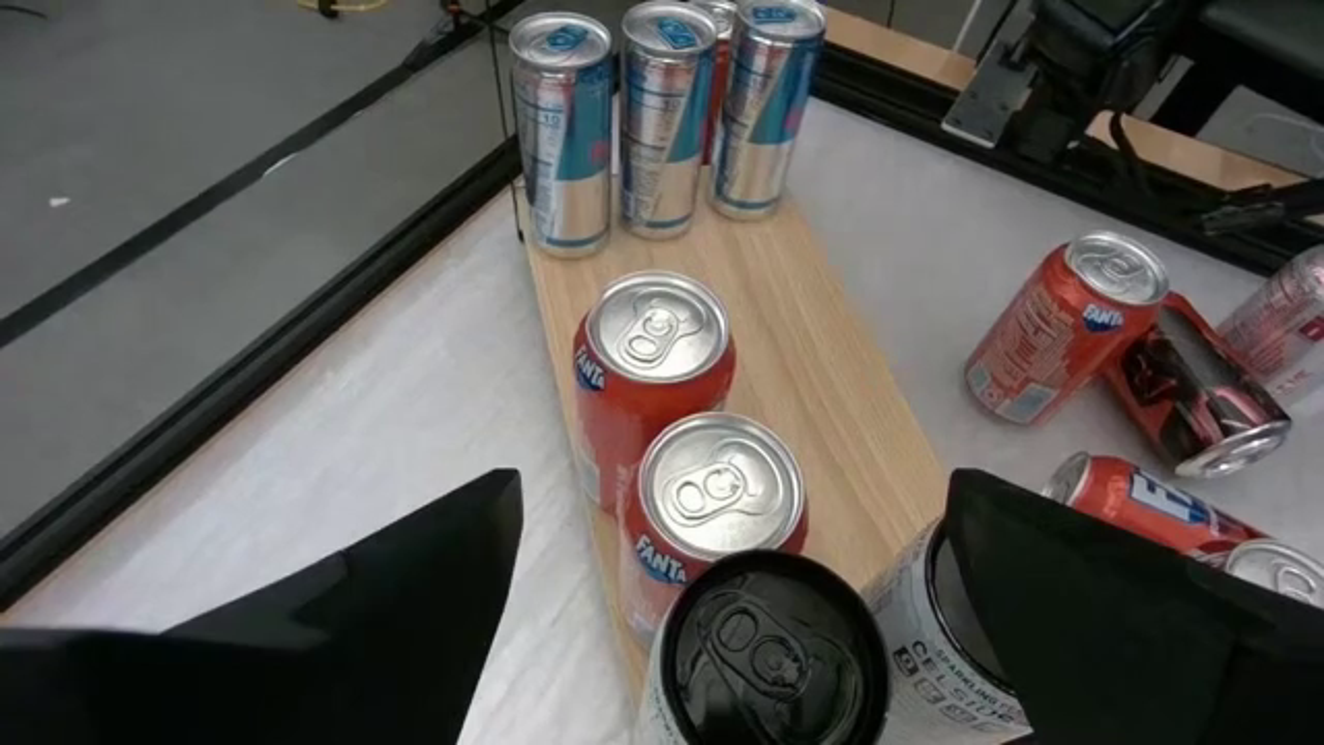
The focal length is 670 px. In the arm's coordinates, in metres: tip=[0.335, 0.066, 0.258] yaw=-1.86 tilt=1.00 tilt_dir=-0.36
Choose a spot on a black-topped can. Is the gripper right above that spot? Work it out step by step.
Black-topped can: pixel (766, 661)
Spot straight below the gripper: (684, 617)
Error right in the image ≈ 0.019 m
Error up in the image ≈ -0.010 m
Image right, in the arm's axes = (cos(yaw), sin(yaw)) = (cos(-1.86), sin(-1.86)) = (-0.285, -0.958)
Image up, in the arm's axes = (-sin(yaw), cos(yaw)) = (0.958, -0.285)
Move = error right × image right + error up × image up = 0.019 × (-0.285, -0.958) + (-0.010) × (0.958, -0.285) = (-0.015, -0.015) m
New position = tip + move = (0.335, 0.066) + (-0.015, -0.015) = (0.320, 0.051) m
Distance to move = √((-0.015)² + (-0.015)²) = 0.021 m
Lined up (within 0.02 m)? 0.021 ≥ 0.02, so no
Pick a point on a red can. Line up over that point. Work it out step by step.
Red can: pixel (1082, 309)
Spot straight below the gripper: (684, 617)
Error right in the image ≈ 0.228 m
Error up in the image ≈ 0.194 m
Image right, in the arm's axes = (cos(yaw), sin(yaw)) = (cos(-1.86), sin(-1.86)) = (-0.285, -0.958)
Image up, in the arm's axes = (-sin(yaw), cos(yaw)) = (0.958, -0.285)
Move = error right × image right + error up × image up = 0.228 × (-0.285, -0.958) + 0.194 × (0.958, -0.285) = (0.121, -0.274) m
New position = tip + move = (0.335, 0.066) + (0.121, -0.274) = (0.456, -0.208) m
Distance to move = √(0.121² + (-0.274)²) = 0.300 m
Lined up before the move (within 0.02 m)? 0.300 ≥ 0.02, so no
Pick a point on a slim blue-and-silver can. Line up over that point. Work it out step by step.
Slim blue-and-silver can: pixel (559, 40)
Spot straight below the gripper: (684, 617)
Error right in the image ≈ -0.058 m
Error up in the image ≈ 0.290 m
Image right, in the arm's axes = (cos(yaw), sin(yaw)) = (cos(-1.86), sin(-1.86)) = (-0.285, -0.958)
Image up, in the arm's axes = (-sin(yaw), cos(yaw)) = (0.958, -0.285)
Move = error right × image right + error up × image up = -0.058 × (-0.285, -0.958) + 0.290 × (0.958, -0.285) = (0.294, -0.027) m
New position = tip + move = (0.335, 0.066) + (0.294, -0.027) = (0.629, 0.039) m
Distance to move = √(0.294² + (-0.027)²) = 0.295 m
Lined up before the move (within 0.02 m)? 0.295 ≥ 0.02, so no
